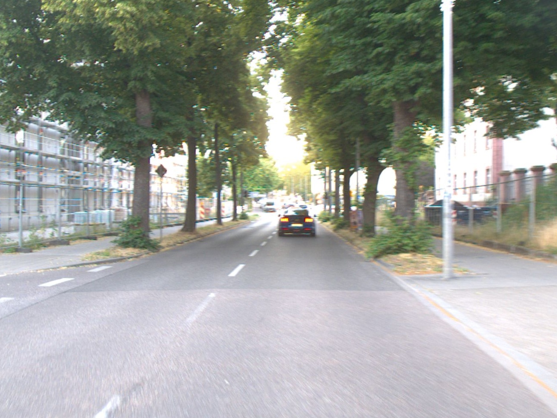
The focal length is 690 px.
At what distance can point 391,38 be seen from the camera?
18014mm

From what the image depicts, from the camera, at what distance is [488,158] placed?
5551cm

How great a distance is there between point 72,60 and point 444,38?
1156 cm

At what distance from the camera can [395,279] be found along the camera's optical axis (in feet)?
45.5

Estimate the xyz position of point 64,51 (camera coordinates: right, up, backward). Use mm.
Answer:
(-6881, 4831, -22141)

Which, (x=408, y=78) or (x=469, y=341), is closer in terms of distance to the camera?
(x=469, y=341)

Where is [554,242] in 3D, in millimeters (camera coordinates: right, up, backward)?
(7064, -816, -17721)

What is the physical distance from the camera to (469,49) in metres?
17.0

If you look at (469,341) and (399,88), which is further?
(399,88)

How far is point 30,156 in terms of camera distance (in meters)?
46.0

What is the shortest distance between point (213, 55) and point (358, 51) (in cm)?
1485

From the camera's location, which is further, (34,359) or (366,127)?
(366,127)

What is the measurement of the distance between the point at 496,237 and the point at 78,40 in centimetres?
1470

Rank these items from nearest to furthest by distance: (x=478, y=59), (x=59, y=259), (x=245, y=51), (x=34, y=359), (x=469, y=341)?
(x=34, y=359) → (x=469, y=341) → (x=478, y=59) → (x=59, y=259) → (x=245, y=51)

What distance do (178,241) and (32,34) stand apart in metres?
9.89

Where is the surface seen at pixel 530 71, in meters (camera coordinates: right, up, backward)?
(7.27, 3.77, -19.90)

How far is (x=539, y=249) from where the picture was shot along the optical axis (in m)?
18.2

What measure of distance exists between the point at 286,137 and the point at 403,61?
4952 centimetres

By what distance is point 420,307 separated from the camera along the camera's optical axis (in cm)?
1009

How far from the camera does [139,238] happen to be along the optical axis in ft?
76.8

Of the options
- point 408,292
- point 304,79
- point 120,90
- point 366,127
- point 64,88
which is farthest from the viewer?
point 304,79

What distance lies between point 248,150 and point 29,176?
19.8m

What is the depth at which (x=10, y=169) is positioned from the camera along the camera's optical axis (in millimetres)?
44048
